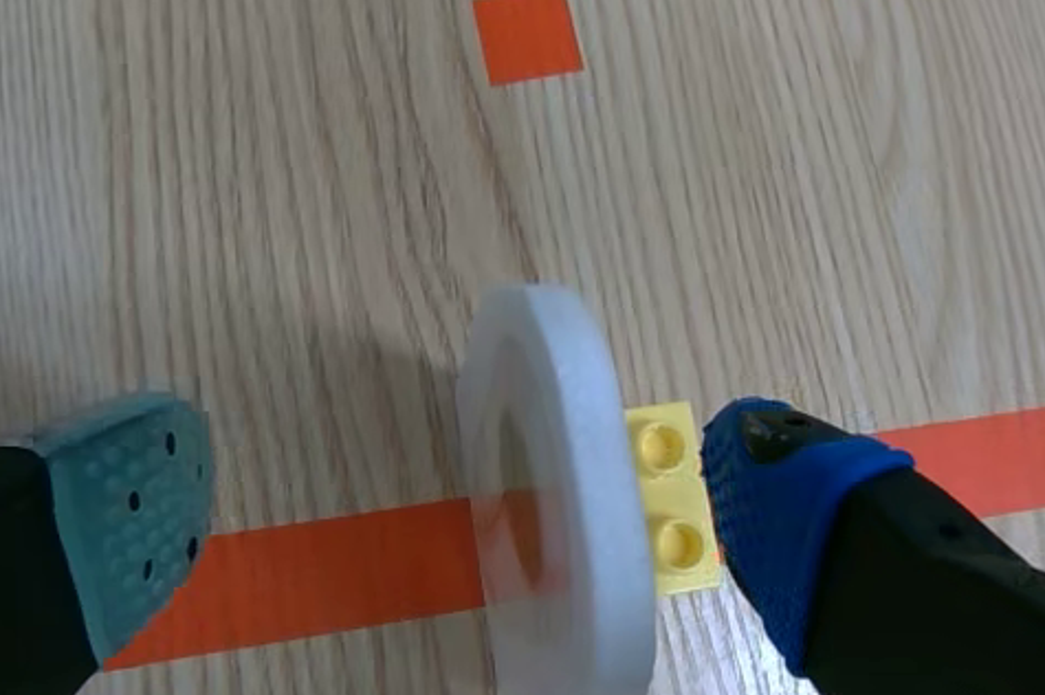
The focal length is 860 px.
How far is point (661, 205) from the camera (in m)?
0.174
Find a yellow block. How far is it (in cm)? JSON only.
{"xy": [665, 445], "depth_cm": 14.5}
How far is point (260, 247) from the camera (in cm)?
16.3
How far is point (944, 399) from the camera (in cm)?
17.4
